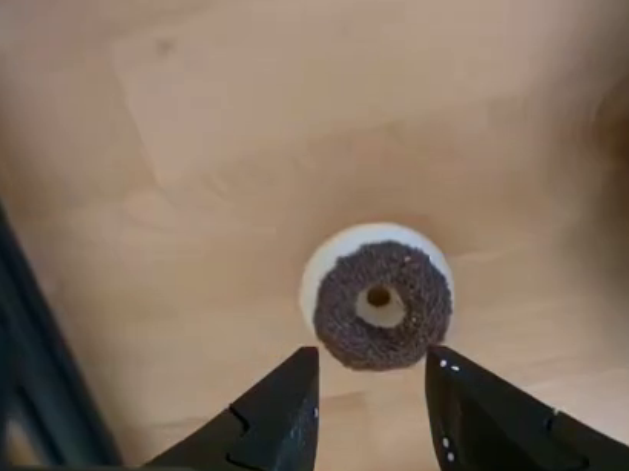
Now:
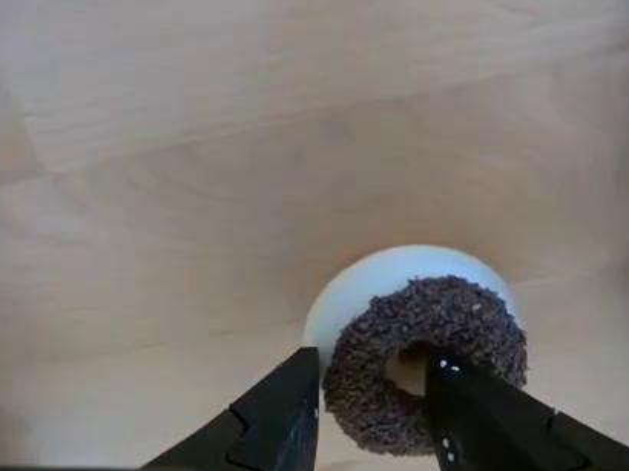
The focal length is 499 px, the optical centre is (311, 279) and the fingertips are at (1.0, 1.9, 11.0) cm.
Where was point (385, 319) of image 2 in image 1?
[347, 271]
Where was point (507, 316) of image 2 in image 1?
[430, 266]
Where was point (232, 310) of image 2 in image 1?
[271, 277]
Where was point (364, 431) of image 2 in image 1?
[343, 352]
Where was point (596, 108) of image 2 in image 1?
[522, 129]
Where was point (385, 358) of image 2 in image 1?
[353, 299]
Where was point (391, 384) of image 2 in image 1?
[360, 319]
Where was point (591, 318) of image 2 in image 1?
[521, 279]
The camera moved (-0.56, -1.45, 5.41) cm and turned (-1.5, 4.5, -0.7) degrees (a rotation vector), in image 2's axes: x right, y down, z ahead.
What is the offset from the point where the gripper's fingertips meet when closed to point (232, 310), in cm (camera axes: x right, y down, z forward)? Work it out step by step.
Same point in image 1: (271, 277)
Lens distortion: small
Corrected for the turn = (271, 277) rotated by (1.5, -4.5, 0.7) degrees = (231, 263)
Disparity in y = 263 - 310 = -47 px
Pixels from centre = 263 - 279 = -16 px
Depth = (focal length * move down - pixels from centre * move ahead) / disparity = (499 * (-1.45) - (-16) * 5.41) / (-47) = (-723.55 - (-86.56)) / (-47) = -636.99 / (-47) = 13.6 cm
Right of the camera = (x - centre x) * depth / focal length = (232 - 311) * 13.6 / 499 = -2.2 cm
Down from the camera = (y - centre y) * depth / focal length = (310 - 279) * 13.6 / 499 = 0.8 cm
Offset = (right, down, depth) - fingertips = (-2.2, 0.8, 13.6) - (1.0, 1.9, 11.0) = (-3.2, -1.1, 2.6) cm
Between the fingers? no
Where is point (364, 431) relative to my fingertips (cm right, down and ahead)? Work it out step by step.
Same point in image 1: (343, 352)
Lens distortion: small
Corrected for the turn = (343, 352) rotated by (1.5, -4.5, 0.7) degrees = (303, 339)
Disparity in y = 339 - 431 = -92 px
Pixels from centre = 339 - 279 = 60 px
Depth = (focal length * move down - pixels from centre * move ahead) / disparity = (499 * (-1.45) - 60 * 5.41) / (-92) = (-723.55 - 324.6) / (-92) = -1048.15 / (-92) = 11.4 cm
Right of the camera = (x - centre x) * depth / focal length = (364 - 311) * 11.4 / 499 = 1.2 cm
Down from the camera = (y - centre y) * depth / focal length = (431 - 279) * 11.4 / 499 = 3.5 cm
Offset = (right, down, depth) - fingertips = (1.2, 3.5, 11.4) - (1.0, 1.9, 11.0) = (0.2, 1.6, 0.4) cm
Between the fingers? maybe
